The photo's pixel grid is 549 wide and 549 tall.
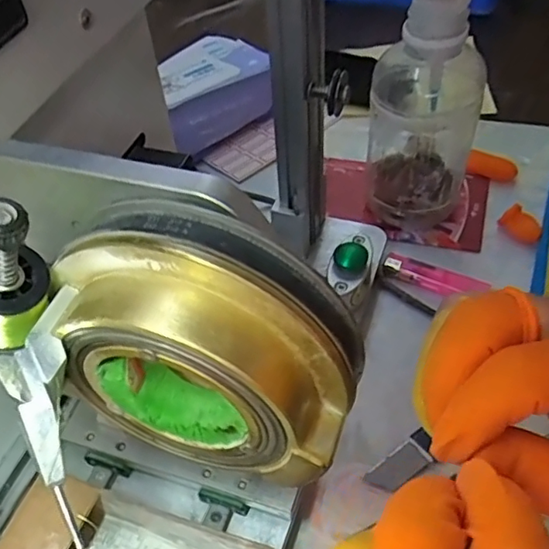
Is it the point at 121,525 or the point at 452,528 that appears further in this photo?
the point at 121,525

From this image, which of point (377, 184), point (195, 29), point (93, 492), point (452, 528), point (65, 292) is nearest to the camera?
point (452, 528)

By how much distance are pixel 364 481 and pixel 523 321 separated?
7.61 inches

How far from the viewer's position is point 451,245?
0.447 meters

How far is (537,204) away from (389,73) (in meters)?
0.169

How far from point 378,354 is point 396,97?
0.179m

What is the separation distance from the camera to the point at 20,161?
7.87 inches

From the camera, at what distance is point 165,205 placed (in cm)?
18.4

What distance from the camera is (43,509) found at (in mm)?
261

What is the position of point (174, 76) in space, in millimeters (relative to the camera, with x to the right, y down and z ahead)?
(-93, -181, 550)

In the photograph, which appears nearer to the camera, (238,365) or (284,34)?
(238,365)

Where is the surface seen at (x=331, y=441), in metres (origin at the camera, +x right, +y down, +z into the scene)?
(0.020, 0.060, 0.197)

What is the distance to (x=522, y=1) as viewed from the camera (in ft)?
2.262

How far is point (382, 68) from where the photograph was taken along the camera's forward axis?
40.4 cm

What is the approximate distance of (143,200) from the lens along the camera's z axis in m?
0.188

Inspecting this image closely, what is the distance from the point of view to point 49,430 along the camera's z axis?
17.5 centimetres

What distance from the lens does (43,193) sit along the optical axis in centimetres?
20.8

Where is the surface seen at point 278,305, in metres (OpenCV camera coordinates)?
(0.001, 0.010, 0.171)

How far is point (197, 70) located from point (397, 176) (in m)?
0.228

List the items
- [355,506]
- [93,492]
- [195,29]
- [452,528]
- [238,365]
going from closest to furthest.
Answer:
1. [452,528]
2. [238,365]
3. [93,492]
4. [355,506]
5. [195,29]

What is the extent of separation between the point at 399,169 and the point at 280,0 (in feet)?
0.604

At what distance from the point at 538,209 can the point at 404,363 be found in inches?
7.44

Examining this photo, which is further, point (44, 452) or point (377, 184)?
point (377, 184)
